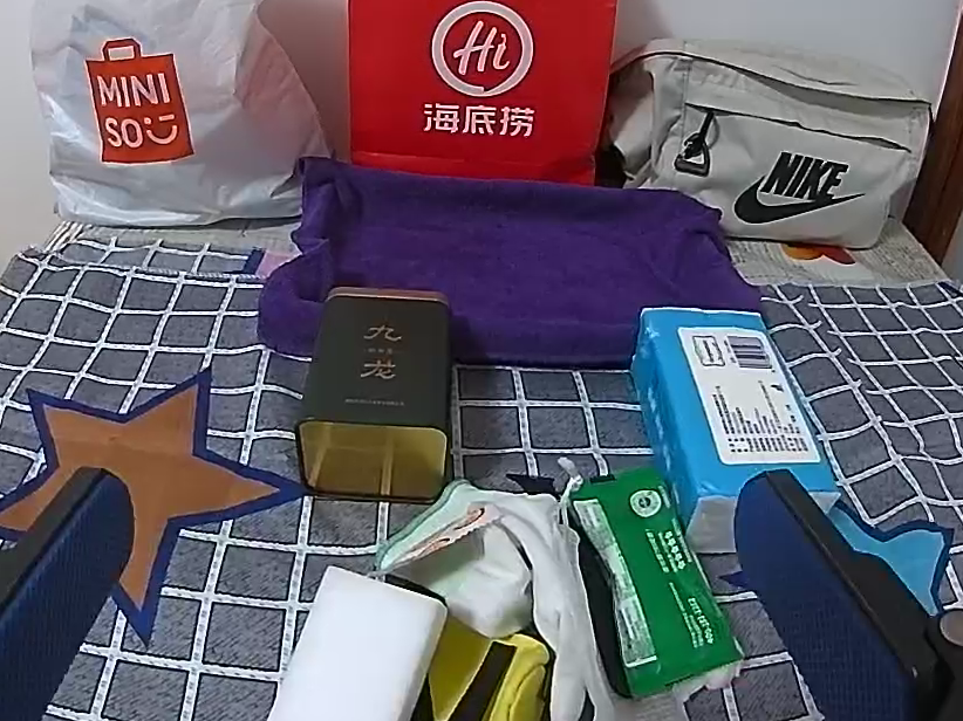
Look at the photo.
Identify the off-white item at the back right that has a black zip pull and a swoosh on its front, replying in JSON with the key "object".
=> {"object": "Nike bag"}
the dark tin at (378, 395), width
I need it in cm.
=> Around 7.8cm
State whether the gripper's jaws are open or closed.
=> Open
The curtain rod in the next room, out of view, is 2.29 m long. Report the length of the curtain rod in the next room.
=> 2.29 m
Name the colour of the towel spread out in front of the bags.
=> Purple
